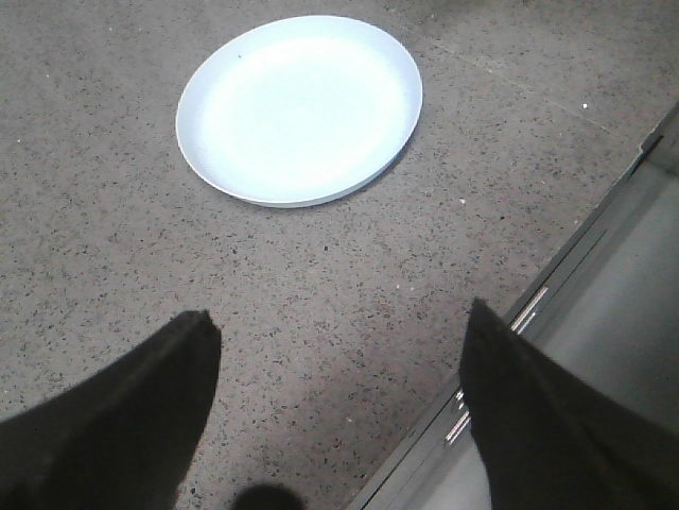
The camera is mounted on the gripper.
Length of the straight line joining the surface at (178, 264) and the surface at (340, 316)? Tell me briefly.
Estimated: 0.117 m.
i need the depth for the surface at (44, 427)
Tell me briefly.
About 0.070 m.
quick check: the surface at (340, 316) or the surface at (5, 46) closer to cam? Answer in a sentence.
It's the surface at (340, 316).
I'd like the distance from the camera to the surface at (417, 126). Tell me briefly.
Roughly 0.381 m from the viewpoint.
